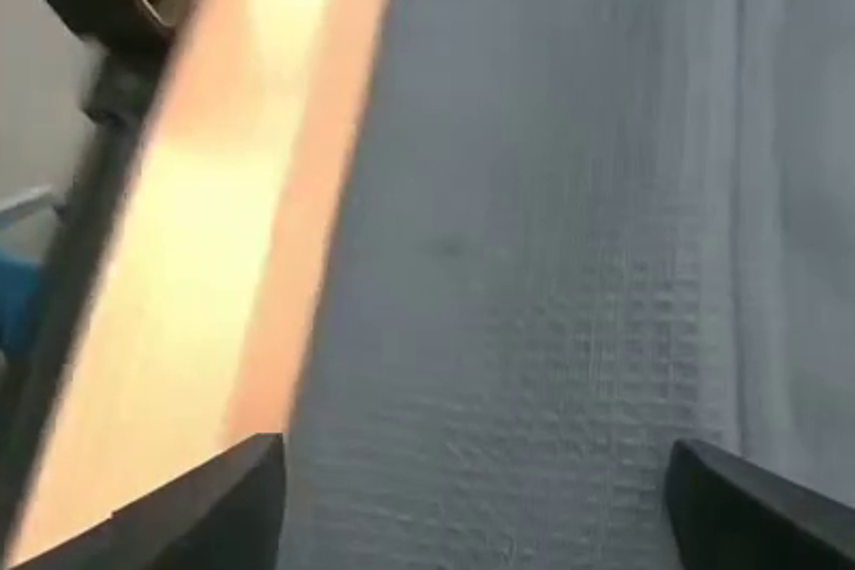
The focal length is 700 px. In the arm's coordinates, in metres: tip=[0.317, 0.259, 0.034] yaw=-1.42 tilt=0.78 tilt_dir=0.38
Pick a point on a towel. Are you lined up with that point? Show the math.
Towel: pixel (545, 339)
Where the gripper would land if it went straight down: (491, 468)
Error right in the picture: about 0.010 m
Error up in the picture: about 0.023 m
Picture right, in the arm's axes = (cos(yaw), sin(yaw)) = (cos(-1.42), sin(-1.42)) = (0.150, -0.989)
Picture up, in the arm's axes = (-sin(yaw), cos(yaw)) = (0.989, 0.150)
Move = error right * picture right + error up * picture up = 0.010 * (0.150, -0.989) + 0.023 * (0.989, 0.150) = (0.024, -0.006) m
Target = tip + move = (0.317, 0.259) + (0.024, -0.006) = (0.341, 0.253) m
Distance to move = sqrt(0.024^2 + (-0.006)^2) = 0.025 m
Lined up (within 0.02 m)? 0.025 >= 0.02, so no
